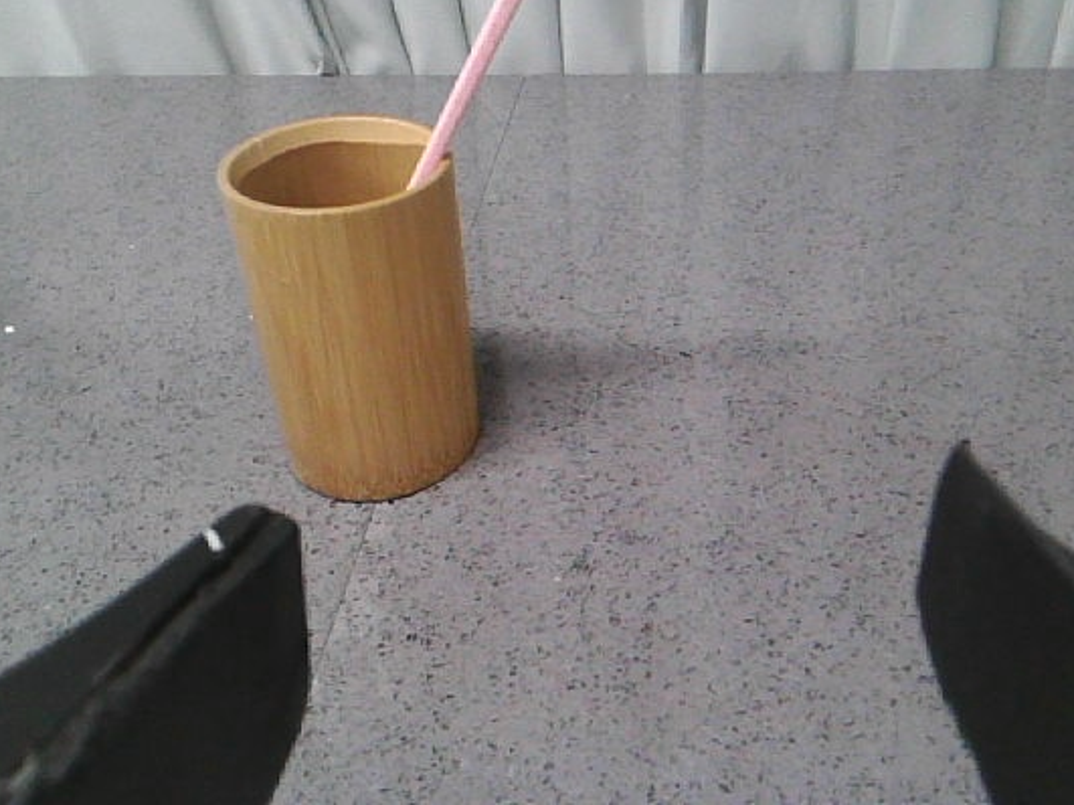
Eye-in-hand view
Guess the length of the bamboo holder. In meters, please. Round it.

About 0.15 metres.

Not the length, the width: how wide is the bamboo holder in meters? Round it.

About 0.08 metres.

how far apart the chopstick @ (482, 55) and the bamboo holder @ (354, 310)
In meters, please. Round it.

About 0.10 metres.

